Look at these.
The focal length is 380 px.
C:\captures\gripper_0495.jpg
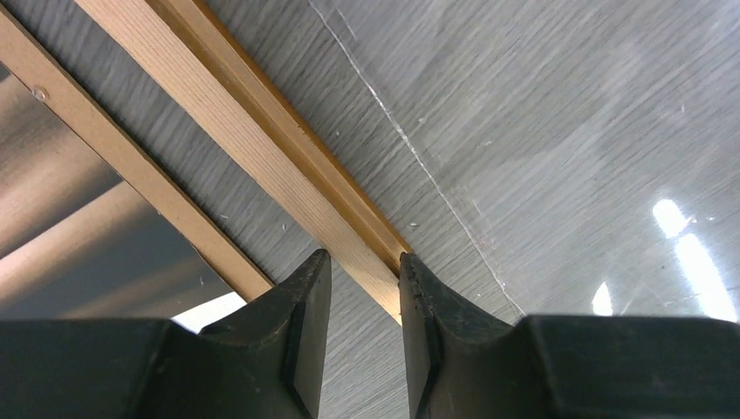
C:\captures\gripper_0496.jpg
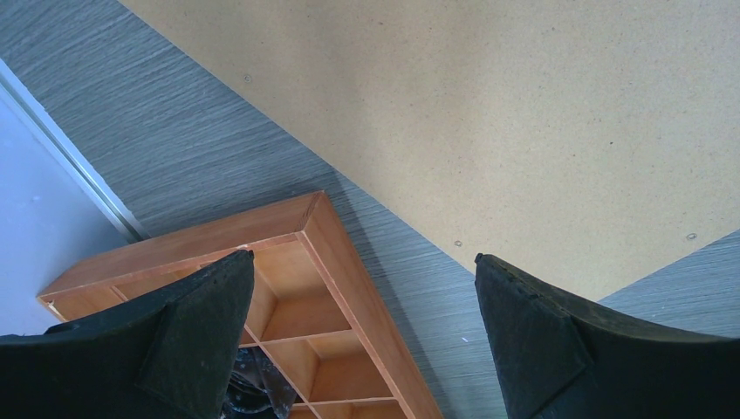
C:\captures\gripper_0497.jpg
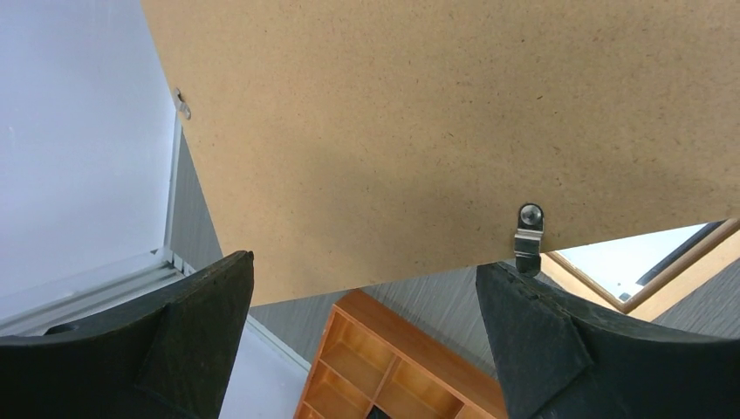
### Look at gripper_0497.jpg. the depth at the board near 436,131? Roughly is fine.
12 cm

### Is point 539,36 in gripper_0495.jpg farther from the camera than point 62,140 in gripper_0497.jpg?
No

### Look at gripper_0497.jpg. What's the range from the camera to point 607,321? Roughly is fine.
8 cm

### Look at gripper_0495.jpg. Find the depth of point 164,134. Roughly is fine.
14 cm

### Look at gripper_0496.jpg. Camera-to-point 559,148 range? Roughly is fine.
22 cm

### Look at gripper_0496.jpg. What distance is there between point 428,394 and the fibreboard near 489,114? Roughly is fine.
28 cm

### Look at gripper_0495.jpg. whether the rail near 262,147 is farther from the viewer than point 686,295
No

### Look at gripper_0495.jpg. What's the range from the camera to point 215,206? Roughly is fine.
15 cm

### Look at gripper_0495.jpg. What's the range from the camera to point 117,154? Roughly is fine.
14 cm

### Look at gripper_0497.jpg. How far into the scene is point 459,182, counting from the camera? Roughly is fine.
12 cm

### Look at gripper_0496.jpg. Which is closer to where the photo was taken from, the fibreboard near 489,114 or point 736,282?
The fibreboard near 489,114

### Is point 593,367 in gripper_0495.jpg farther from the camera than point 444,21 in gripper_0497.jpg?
No

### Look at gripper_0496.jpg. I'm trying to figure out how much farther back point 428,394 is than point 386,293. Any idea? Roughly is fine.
5 cm

